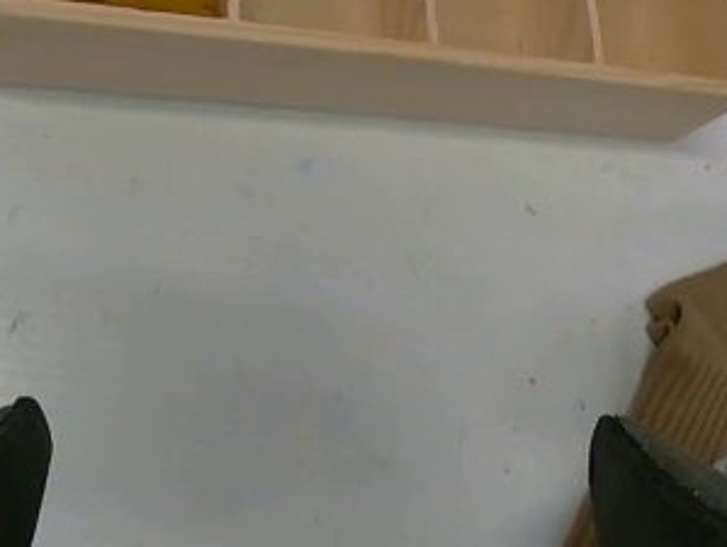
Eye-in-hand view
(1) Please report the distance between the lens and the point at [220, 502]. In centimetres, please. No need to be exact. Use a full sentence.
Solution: Relative to the camera, the point at [220, 502] sits at a depth of 34 centimetres.
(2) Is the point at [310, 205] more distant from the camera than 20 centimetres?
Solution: Yep.
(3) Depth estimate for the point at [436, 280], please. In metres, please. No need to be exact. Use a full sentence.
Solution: The point at [436, 280] appears at a camera distance of 0.39 metres.
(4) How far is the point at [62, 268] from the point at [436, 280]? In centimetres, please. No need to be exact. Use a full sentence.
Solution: The Euclidean distance from the point at [62, 268] to the point at [436, 280] measures 15 centimetres.
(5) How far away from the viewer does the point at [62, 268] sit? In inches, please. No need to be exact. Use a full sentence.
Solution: The point at [62, 268] has a depth from the camera of 13 inches.
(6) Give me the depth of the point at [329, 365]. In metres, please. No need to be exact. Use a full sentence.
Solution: The point at [329, 365] has a depth from the camera of 0.37 metres.
